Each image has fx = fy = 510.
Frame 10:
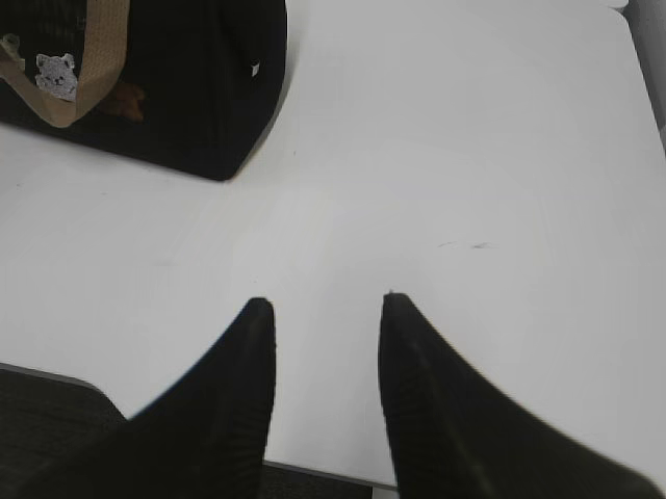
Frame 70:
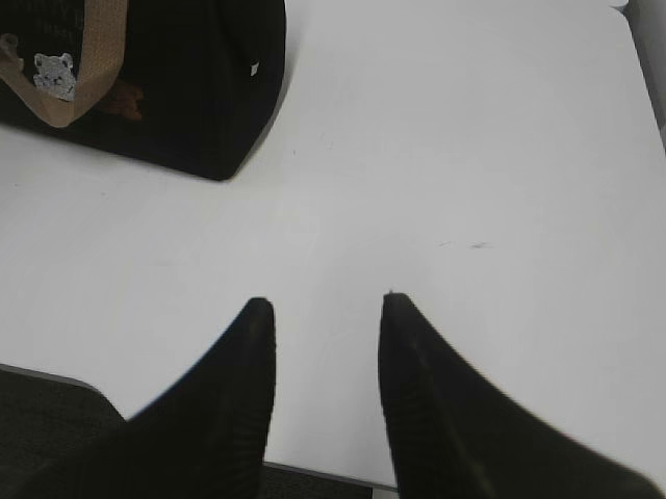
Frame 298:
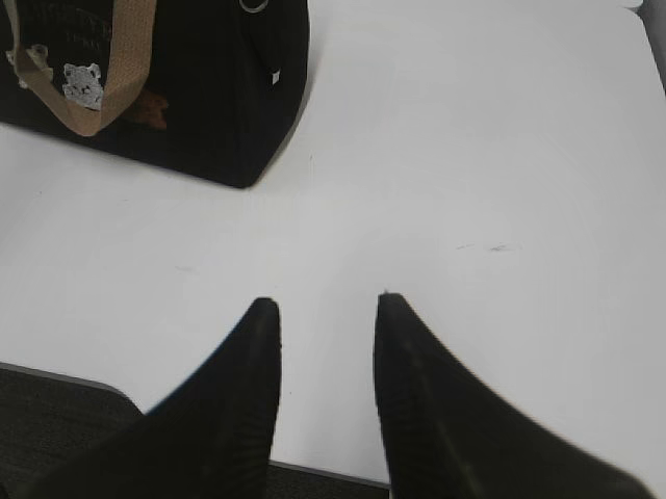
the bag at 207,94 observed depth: 34.8 cm
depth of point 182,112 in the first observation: 36.1 cm
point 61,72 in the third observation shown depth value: 36.0 cm
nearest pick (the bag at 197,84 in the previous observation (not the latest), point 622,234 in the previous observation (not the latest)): The bag at 197,84 in the previous observation (not the latest)
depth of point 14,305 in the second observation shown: 33.9 cm
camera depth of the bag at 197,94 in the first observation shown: 34.7 cm
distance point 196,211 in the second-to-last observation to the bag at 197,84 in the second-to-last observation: 9.9 cm
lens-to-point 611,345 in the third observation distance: 35.9 cm
